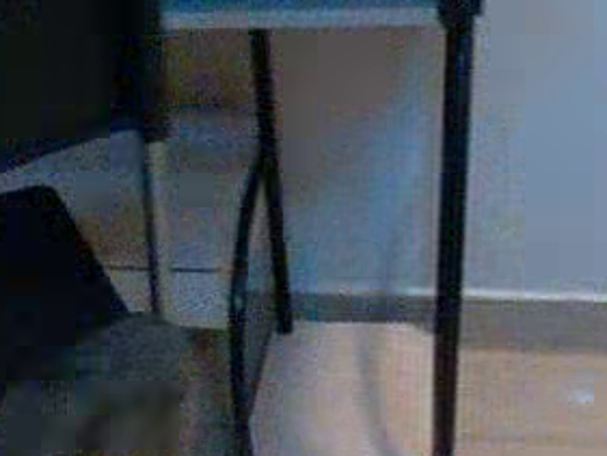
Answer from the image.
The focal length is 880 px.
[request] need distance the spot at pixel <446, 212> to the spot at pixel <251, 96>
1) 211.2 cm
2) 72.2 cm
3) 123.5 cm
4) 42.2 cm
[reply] 4)
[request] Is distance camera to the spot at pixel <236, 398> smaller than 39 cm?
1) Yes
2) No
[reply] 2)
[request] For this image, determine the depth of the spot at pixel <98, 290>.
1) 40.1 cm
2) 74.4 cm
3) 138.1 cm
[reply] 2)
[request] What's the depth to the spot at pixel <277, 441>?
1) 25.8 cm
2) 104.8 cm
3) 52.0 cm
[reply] 2)
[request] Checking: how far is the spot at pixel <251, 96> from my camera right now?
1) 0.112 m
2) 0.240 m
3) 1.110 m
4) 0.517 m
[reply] 3)
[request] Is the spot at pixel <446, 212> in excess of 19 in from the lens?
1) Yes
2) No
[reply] 1)
